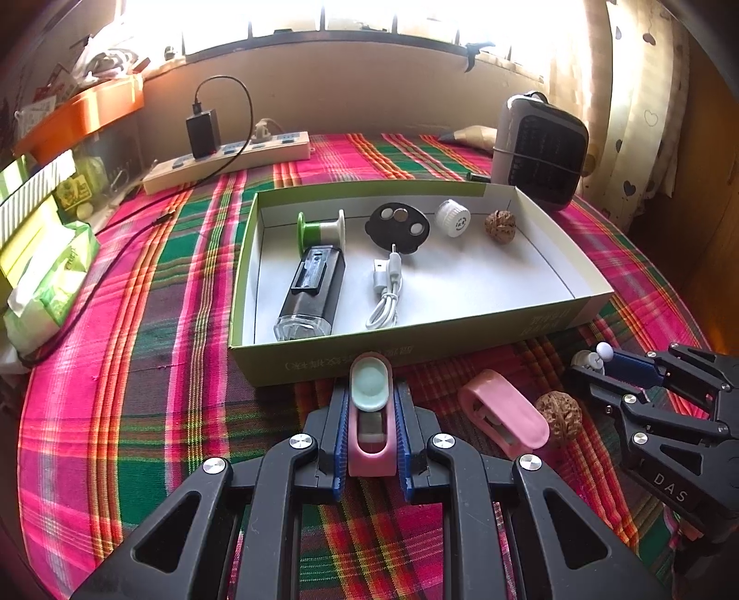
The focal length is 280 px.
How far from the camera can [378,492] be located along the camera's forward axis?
0.343 ft

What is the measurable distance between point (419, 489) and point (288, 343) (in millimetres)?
72

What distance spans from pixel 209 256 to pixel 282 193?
2.99 inches

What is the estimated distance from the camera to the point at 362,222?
0.742ft

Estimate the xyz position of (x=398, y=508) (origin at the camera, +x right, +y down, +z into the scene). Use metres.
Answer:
(0.012, 0.083, 0.100)

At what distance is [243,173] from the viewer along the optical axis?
0.311m

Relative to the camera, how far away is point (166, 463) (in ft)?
0.327

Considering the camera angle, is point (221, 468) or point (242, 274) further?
point (242, 274)

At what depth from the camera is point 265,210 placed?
0.206m

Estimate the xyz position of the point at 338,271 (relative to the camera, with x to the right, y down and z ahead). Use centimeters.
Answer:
(-1.8, -2.5, 16.7)

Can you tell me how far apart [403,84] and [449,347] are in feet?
1.836

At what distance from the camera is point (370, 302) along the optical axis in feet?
0.564

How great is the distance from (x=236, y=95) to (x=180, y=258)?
420 mm

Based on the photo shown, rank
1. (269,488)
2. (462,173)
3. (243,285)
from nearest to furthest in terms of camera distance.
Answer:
(269,488) → (243,285) → (462,173)

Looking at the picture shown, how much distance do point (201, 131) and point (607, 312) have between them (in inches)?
20.04

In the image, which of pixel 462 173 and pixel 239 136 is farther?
pixel 239 136

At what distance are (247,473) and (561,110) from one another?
0.394 meters

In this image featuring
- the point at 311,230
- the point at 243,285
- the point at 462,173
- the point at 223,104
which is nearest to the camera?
the point at 243,285

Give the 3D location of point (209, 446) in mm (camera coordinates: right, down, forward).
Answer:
(-76, 63, 110)

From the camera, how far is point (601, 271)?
221mm

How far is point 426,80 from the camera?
426 millimetres

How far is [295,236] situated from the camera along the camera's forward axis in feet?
0.692

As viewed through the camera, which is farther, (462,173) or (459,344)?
(462,173)
